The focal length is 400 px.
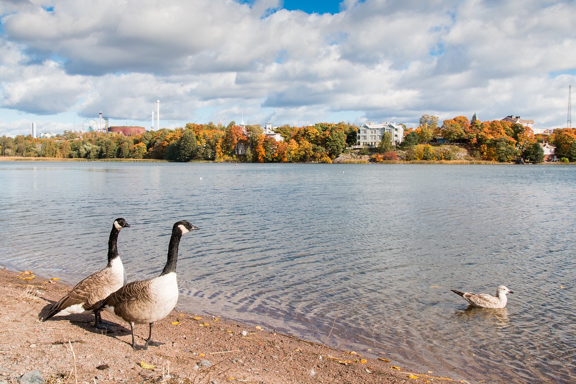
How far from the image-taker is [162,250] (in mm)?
15531

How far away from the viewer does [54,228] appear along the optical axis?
66.4ft

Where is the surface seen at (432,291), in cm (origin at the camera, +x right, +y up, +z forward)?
(417, -285, 1145)

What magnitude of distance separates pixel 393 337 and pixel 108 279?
5.77 m

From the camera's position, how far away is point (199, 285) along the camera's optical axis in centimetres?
1138

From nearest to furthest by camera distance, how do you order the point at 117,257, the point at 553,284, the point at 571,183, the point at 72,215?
the point at 117,257 < the point at 553,284 < the point at 72,215 < the point at 571,183

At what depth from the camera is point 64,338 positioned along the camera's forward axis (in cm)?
640

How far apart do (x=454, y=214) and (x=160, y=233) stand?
18928mm

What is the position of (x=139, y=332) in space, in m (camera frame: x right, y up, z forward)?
(-2.73, -2.59, 7.30)

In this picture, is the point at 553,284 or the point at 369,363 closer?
the point at 369,363

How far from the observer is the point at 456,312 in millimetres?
9852

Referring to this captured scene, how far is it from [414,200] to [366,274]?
23.3 metres

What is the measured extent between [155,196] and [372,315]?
98.2 ft

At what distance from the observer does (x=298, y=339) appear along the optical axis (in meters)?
7.87

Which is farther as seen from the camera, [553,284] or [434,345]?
[553,284]

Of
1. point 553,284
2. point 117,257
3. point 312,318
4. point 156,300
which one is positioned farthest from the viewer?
point 553,284

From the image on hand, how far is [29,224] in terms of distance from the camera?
2139cm

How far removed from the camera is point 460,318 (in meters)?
9.47

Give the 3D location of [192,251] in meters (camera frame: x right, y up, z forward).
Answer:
(-3.74, -2.34, 15.54)

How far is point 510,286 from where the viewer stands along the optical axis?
39.3ft

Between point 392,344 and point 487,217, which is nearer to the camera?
point 392,344

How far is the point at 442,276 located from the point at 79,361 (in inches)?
428

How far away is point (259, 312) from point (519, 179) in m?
66.6
